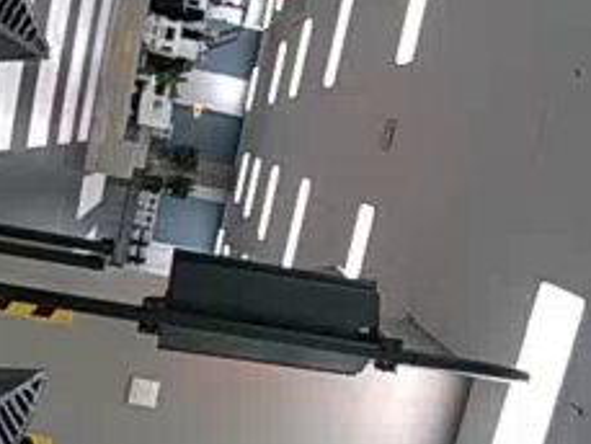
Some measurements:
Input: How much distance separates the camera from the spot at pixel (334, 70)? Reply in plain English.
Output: Measured from the camera, the spot at pixel (334, 70) is 6.01 meters away.
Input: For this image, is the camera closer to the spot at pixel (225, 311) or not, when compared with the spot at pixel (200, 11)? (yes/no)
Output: Yes.
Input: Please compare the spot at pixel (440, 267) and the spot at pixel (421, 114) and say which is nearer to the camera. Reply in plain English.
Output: Comparing the spot at pixel (440, 267) and the spot at pixel (421, 114), the smaller distance from the camera belongs to the spot at pixel (440, 267).
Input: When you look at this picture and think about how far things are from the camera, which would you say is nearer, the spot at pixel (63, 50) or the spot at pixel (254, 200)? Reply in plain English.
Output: Comparing the spot at pixel (63, 50) with the spot at pixel (254, 200), the nearer to the camera is the spot at pixel (63, 50).
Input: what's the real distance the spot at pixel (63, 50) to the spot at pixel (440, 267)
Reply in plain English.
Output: Measured in 3D, the distance from the spot at pixel (63, 50) to the spot at pixel (440, 267) is 3.01 meters.
